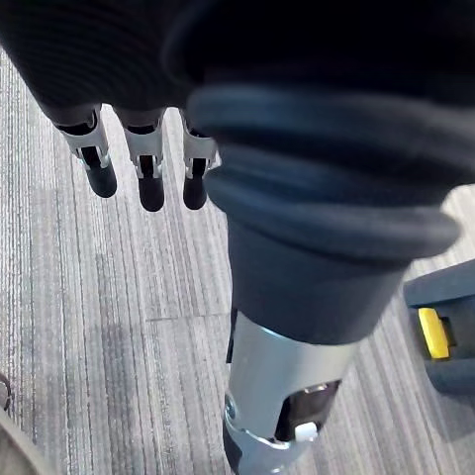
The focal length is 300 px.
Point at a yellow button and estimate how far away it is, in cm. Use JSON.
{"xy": [433, 331], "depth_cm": 64.8}
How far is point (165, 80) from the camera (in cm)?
6.9
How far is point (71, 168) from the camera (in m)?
0.41
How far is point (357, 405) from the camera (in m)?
0.52
